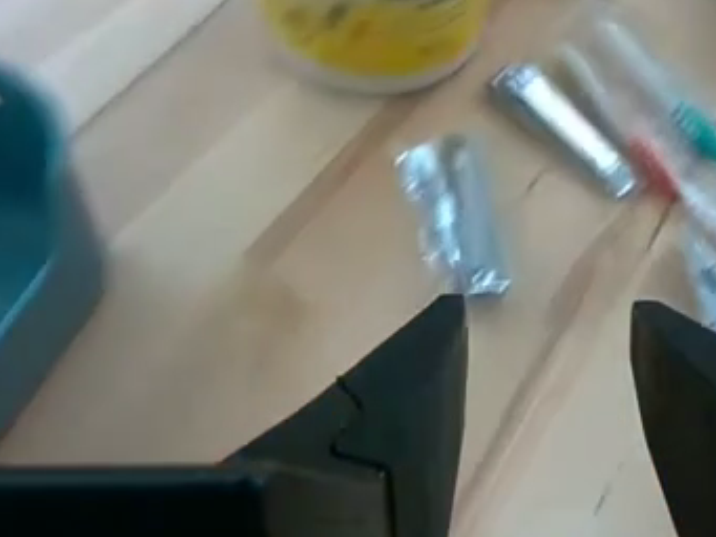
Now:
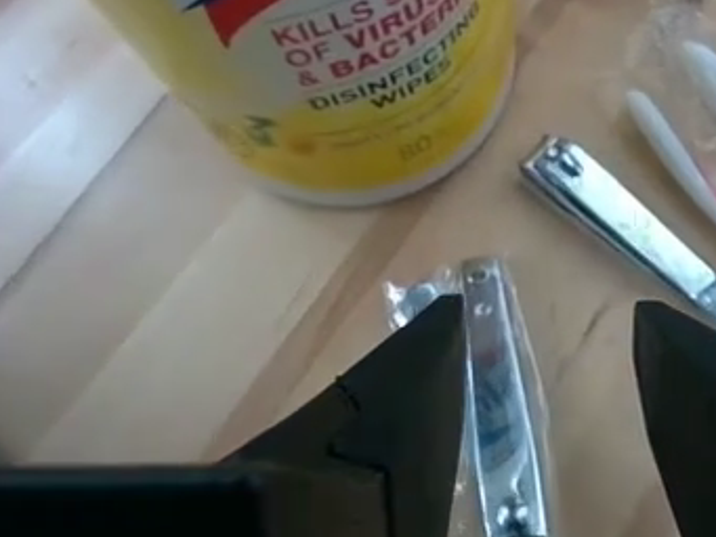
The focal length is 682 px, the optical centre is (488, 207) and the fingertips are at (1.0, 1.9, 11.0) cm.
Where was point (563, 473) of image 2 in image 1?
[514, 262]
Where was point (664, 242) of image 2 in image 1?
[582, 136]
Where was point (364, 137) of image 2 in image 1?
[401, 31]
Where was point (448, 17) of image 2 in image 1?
out of view
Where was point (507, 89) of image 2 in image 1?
[480, 33]
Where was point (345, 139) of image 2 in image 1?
[389, 29]
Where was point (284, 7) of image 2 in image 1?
out of view
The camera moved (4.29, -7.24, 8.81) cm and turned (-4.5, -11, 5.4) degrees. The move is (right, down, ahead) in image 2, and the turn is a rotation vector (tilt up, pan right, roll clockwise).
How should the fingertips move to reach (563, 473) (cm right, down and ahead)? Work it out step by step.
Same point in image 1: (514, 262)
Lens distortion: small
Corrected for the turn = (514, 262) rotated by (4.5, 11, -5.4) degrees = (650, 200)
Shift in y = 200 - 473 = -273 px
Pixels from centre = 200 - 207 = -7 px
Depth = (focal length * move down - pixels from centre * move ahead) / shift = (682 * (-7.24) - (-7) * 8.81) / (-273) = (-4937.68 - (-61.67)) / (-273) = -4876.01 / (-273) = 17.9 cm
Right of the camera = (x - centre x) * depth / focal length = (563 - 488) * 17.9 / 682 = 2.0 cm
Down from the camera = (y - centre y) * depth / focal length = (473 - 207) * 17.9 / 682 = 7.0 cm
From the fingertips = (right, down, depth) - fingertips = (2.0, 7.0, 17.9) - (1.0, 1.9, 11.0) = (1.0, 5.1, 6.9) cm
If I closed now, would that point be between the fingertips? no
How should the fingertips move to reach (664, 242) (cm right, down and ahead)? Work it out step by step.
Same point in image 1: (582, 136)
Lens distortion: small
Corrected for the turn = (582, 136) rotated by (4.5, 11, -5.4) degrees = (712, 61)
Shift in y = 61 - 242 = -181 px
Pixels from centre = 61 - 207 = -146 px
Depth = (focal length * move down - pixels from centre * move ahead) / shift = (682 * (-7.24) - (-146) * 8.81) / (-181) = (-4937.68 - (-1286.26)) / (-181) = -3651.42 / (-181) = 20.2 cm
Right of the camera = (x - centre x) * depth / focal length = (664 - 488) * 20.2 / 682 = 5.2 cm
Down from the camera = (y - centre y) * depth / focal length = (242 - 207) * 20.2 / 682 = 1.0 cm
From the fingertips = (right, down, depth) - fingertips = (5.2, 1.0, 20.2) - (1.0, 1.9, 11.0) = (4.2, -0.9, 9.2) cm
If I closed now, would that point be between the fingertips? no
